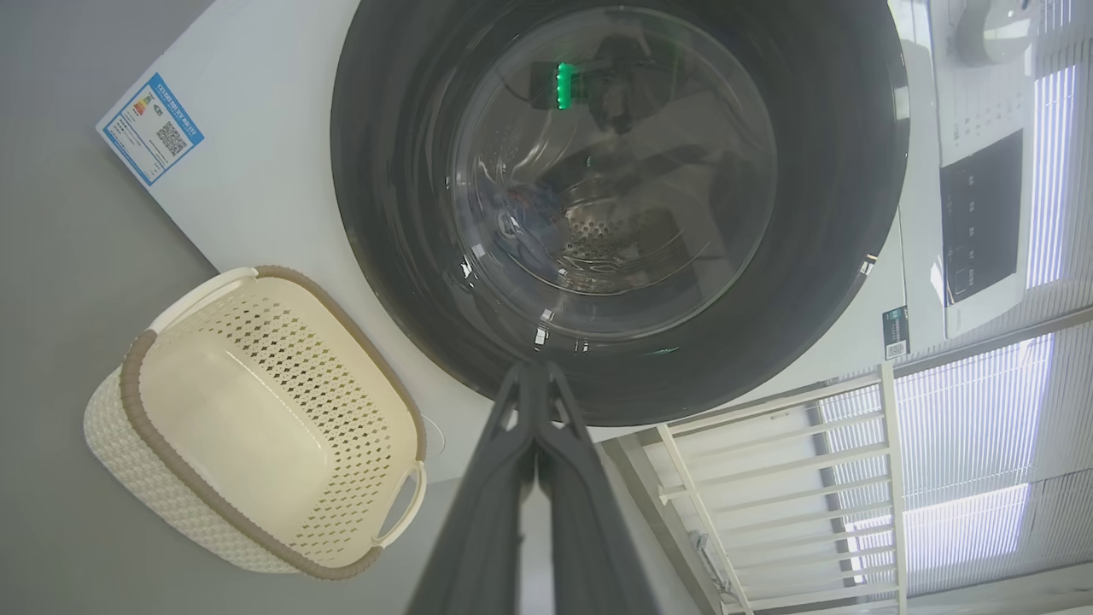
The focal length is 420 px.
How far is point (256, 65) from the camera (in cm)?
35.5
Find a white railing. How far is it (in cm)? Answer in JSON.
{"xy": [768, 477], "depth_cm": 157.4}
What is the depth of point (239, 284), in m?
0.38
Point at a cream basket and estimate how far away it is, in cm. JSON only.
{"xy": [170, 505], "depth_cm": 30.4}
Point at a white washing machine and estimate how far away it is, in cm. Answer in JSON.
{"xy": [255, 197], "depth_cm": 42.2}
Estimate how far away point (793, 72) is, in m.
0.30
